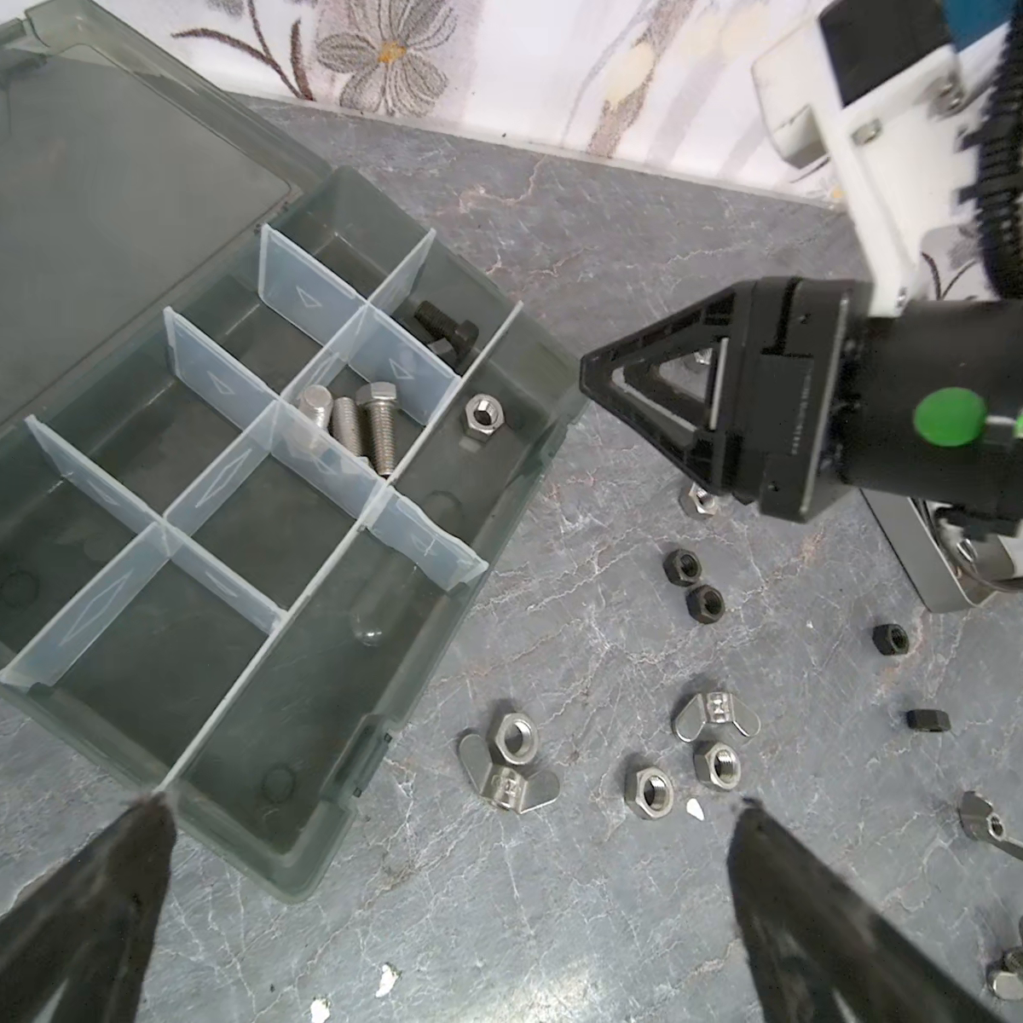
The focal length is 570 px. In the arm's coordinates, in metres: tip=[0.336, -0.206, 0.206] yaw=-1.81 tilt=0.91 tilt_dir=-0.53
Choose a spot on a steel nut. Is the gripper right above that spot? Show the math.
Steel nut: pixel (513, 736)
Spot straight below the gripper: (294, 785)
Gap right in the image ≈ 0.113 m
Gap up in the image ≈ 0.020 m
Image right, in the arm's axes = (cos(yaw), sin(yaw)) = (cos(-1.81), sin(-1.81)) = (-0.237, -0.972)
Image up, in the arm's axes = (-sin(yaw), cos(yaw)) = (0.972, -0.237)
Move = gap right * image right + gap up * image up = 0.113 * (-0.237, -0.972) + 0.020 * (0.972, -0.237) = (-0.007, -0.115) m
Target = tip + move = (0.336, -0.206) + (-0.007, -0.115) = (0.329, -0.321) m
Length of the move = sqrt((-0.007)^2 + (-0.115)^2) = 0.115 m
Lined up (within 0.02 m)? 0.115 >= 0.02, so no
